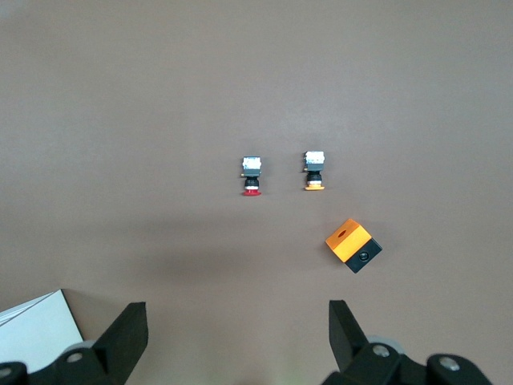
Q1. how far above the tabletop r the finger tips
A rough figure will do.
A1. About 491 millimetres.

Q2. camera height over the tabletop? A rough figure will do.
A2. About 646 millimetres.

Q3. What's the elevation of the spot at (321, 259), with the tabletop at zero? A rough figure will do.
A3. About 0 millimetres.

